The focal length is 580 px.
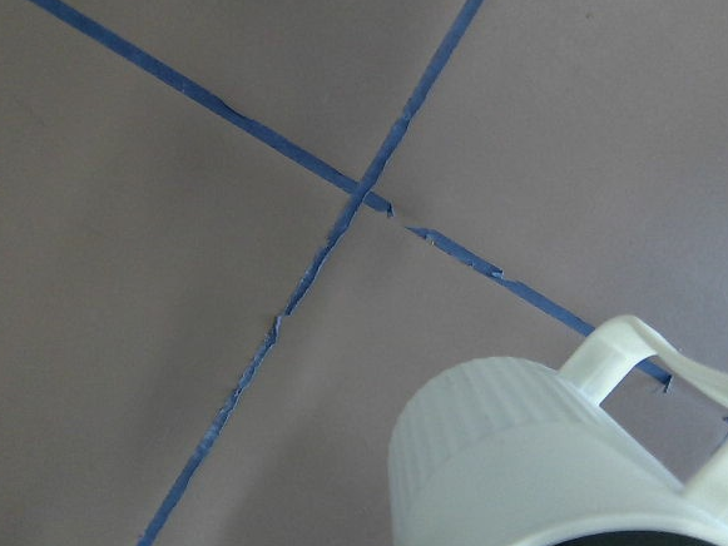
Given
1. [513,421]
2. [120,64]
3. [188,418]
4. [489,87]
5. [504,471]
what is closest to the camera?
[504,471]

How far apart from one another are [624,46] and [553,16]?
2.33 inches

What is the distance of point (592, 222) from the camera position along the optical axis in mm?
450

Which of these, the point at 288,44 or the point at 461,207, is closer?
the point at 288,44

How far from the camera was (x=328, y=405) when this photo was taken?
45.7 cm

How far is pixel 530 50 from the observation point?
0.41 meters

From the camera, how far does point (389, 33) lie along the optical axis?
1.282 ft

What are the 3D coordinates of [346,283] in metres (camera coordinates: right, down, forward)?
(-0.013, 0.008, 0.433)

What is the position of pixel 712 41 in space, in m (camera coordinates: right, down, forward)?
(0.255, -0.169, 0.426)

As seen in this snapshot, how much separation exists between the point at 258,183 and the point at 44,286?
16.3 centimetres

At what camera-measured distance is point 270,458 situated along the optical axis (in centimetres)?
46.2

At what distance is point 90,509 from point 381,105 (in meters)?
0.38

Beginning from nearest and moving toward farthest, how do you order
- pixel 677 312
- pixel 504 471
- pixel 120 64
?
pixel 504 471, pixel 120 64, pixel 677 312

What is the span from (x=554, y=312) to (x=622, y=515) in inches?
14.64

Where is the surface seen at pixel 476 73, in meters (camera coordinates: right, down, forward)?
(0.078, -0.139, 0.406)

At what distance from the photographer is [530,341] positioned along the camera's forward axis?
1.544 ft

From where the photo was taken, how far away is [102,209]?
39.2 centimetres

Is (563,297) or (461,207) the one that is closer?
(461,207)

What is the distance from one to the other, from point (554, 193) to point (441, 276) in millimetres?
105

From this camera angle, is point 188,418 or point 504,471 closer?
point 504,471

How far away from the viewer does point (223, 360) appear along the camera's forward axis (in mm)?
434

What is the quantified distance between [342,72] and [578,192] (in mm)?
198

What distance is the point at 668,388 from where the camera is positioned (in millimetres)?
504
